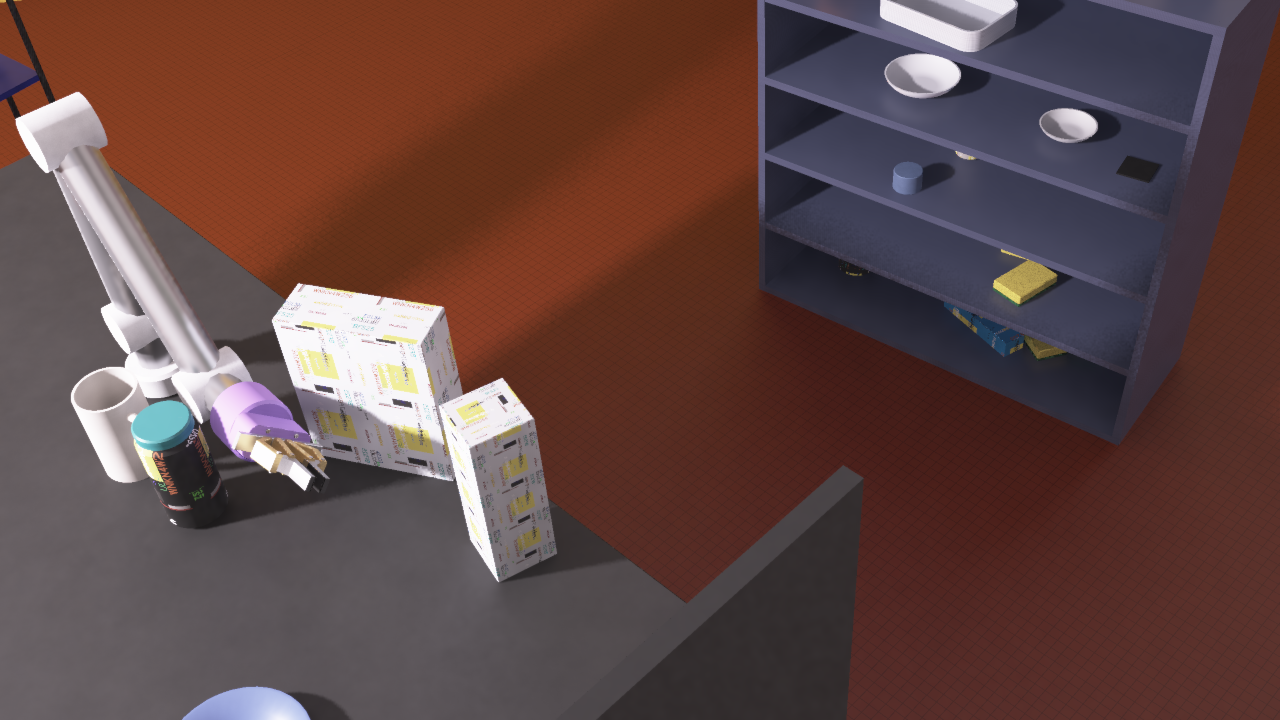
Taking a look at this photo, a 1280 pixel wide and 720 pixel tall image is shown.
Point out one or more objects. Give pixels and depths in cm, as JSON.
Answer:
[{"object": "box", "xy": [500, 478], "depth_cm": 131.1}, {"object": "jar", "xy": [179, 464], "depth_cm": 141.2}]

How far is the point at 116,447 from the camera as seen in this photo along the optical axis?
1.500 metres

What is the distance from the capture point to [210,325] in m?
1.726

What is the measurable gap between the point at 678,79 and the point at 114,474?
7.866ft

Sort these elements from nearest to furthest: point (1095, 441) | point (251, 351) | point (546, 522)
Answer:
point (546, 522), point (251, 351), point (1095, 441)

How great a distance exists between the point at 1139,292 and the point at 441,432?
4.726 feet

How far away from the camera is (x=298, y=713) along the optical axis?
1.287 m

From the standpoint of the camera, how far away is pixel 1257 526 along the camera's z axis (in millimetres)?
2463

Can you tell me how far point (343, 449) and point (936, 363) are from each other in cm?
158.7

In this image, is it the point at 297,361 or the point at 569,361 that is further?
the point at 569,361

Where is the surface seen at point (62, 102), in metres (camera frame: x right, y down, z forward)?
(-0.593, -0.264, 1.408)

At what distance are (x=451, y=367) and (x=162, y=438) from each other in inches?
11.81

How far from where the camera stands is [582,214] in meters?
3.256

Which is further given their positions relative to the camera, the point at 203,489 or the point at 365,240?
the point at 365,240

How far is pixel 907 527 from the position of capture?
2513 mm

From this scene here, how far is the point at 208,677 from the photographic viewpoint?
134.3cm

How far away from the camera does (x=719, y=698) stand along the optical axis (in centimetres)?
104.3

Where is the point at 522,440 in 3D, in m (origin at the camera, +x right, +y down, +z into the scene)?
(-0.111, 0.076, 1.295)
